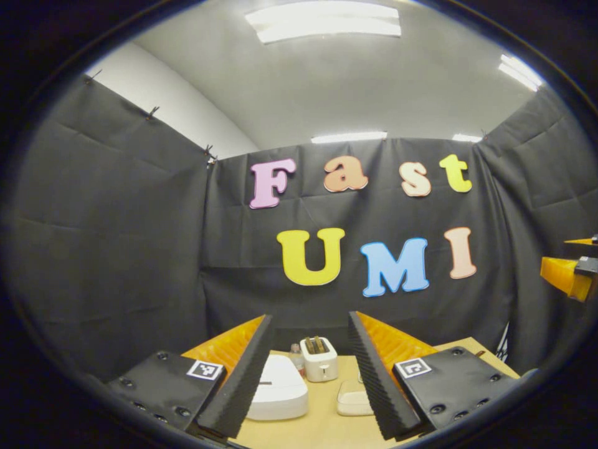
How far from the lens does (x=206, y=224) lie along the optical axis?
1.271m

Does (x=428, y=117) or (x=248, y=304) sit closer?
(x=248, y=304)

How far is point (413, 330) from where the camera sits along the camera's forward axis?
0.814 metres

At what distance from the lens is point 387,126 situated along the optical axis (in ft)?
8.376

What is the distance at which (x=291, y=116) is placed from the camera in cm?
255.3

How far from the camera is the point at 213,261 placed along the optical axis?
1161 mm

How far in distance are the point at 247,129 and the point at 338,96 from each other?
5.139ft

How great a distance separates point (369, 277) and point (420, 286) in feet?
0.950

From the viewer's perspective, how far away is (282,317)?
99.2 centimetres

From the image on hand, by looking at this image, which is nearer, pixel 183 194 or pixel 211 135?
pixel 183 194

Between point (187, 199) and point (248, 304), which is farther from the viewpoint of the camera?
point (187, 199)

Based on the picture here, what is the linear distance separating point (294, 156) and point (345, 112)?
1.861m

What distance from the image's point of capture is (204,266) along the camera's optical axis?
116.5cm

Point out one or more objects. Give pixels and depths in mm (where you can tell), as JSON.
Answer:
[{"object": "toaster", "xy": [319, 358], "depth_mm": 612}, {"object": "table", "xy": [321, 431]}, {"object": "white rice cooker", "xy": [278, 388]}, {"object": "small white dish", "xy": [352, 399]}]

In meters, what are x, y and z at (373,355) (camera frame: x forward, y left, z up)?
(0.083, -0.041, -0.083)

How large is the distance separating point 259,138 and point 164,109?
1.933 metres

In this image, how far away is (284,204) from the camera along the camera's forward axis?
1.173 meters

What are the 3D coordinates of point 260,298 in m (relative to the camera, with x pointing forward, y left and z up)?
(1.041, 0.224, -0.473)
